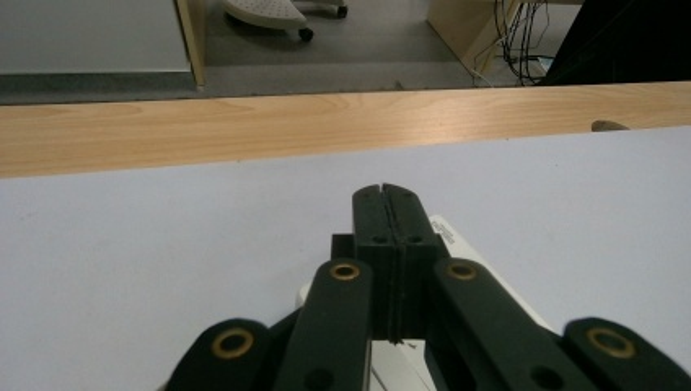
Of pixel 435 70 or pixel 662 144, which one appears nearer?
pixel 662 144

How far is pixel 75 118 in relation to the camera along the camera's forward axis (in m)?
0.264

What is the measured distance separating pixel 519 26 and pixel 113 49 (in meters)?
1.520

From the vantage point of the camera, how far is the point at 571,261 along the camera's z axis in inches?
8.14

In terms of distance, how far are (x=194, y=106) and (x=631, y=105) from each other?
44.1cm

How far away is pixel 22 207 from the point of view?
186 mm

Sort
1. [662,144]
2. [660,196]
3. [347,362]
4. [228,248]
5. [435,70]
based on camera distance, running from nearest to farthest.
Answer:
1. [347,362]
2. [228,248]
3. [660,196]
4. [662,144]
5. [435,70]

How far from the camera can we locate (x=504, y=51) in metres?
1.534

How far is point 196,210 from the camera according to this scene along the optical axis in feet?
0.650

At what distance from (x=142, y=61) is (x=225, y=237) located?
4.201 ft

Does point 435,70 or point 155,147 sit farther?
point 435,70

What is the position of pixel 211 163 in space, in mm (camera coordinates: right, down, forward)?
(-85, -20, 222)

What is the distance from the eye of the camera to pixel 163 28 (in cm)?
112.8

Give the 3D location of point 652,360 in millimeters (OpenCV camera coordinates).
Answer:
(46, 25, 52)

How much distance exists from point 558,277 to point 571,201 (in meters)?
0.068

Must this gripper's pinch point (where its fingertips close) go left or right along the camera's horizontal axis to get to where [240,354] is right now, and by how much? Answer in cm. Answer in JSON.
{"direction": "left", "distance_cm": 2.6}

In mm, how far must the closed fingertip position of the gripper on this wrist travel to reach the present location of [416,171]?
134

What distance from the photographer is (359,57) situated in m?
1.599

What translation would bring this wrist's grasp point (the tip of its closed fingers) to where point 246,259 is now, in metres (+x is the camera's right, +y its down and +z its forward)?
(-0.061, 0.026, 0.069)

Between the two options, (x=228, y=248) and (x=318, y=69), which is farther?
(x=318, y=69)

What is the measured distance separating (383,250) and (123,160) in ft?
0.771

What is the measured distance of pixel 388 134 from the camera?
0.296 m

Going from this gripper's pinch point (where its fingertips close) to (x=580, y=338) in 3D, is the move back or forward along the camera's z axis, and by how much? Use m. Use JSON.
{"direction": "back", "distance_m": 0.057}

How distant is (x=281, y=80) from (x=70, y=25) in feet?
2.218

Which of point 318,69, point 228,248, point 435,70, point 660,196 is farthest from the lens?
point 435,70

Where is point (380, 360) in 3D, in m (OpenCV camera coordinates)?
(0.013, 0.062, 0.133)

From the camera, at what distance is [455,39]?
66.63 inches
